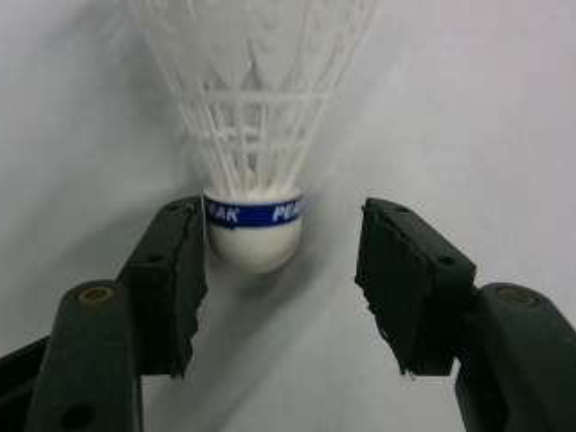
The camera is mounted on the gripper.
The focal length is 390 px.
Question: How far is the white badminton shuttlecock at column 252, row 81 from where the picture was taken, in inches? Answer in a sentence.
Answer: The camera is 3.1 inches from the white badminton shuttlecock at column 252, row 81.

